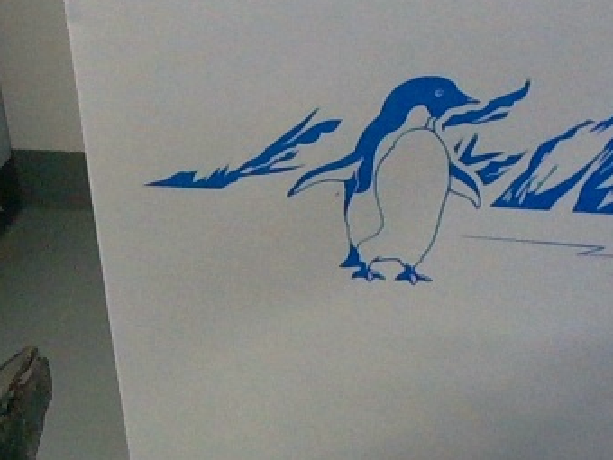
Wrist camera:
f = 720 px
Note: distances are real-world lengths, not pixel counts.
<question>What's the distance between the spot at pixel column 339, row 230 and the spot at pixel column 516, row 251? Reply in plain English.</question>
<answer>About 10.0 cm apart.</answer>
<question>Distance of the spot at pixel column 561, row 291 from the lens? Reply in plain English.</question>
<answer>Somewhere near 42.1 cm.</answer>
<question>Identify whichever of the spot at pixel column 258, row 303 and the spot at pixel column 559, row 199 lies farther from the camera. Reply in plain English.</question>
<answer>The spot at pixel column 258, row 303 is deeper.</answer>
